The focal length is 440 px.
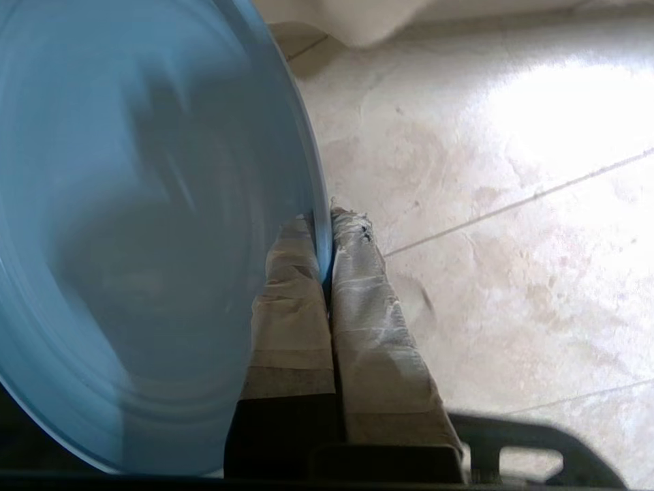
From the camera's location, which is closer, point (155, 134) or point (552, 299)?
point (155, 134)

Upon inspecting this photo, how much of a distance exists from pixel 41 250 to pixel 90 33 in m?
0.090

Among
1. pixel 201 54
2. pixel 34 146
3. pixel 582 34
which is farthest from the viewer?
pixel 582 34

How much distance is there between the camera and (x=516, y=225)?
0.662 metres

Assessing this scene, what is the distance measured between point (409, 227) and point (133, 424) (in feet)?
1.857

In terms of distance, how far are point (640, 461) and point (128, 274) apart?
877mm

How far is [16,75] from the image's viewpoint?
0.501 ft

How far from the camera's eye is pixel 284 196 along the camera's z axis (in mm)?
139

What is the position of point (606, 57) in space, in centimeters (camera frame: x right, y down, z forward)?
(35.1, -23.7, 58.5)

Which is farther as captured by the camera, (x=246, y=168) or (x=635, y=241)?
(x=635, y=241)

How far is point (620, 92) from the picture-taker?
59.3cm

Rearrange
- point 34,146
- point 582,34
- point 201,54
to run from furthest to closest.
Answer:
1. point 582,34
2. point 34,146
3. point 201,54

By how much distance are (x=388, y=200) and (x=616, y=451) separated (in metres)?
0.544

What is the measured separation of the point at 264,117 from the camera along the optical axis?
134 mm

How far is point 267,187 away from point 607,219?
643mm

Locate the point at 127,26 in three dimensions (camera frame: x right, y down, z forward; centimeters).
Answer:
(-6.7, -7.3, 14.0)

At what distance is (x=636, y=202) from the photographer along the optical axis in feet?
2.063

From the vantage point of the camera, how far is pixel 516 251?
2.205 ft

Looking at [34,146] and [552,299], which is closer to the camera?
[34,146]

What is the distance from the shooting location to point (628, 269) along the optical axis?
0.655 meters

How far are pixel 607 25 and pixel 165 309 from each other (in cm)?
64.9

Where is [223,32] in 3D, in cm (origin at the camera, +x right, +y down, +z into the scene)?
(-3.2, -6.4, 13.0)

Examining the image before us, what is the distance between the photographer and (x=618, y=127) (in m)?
0.606
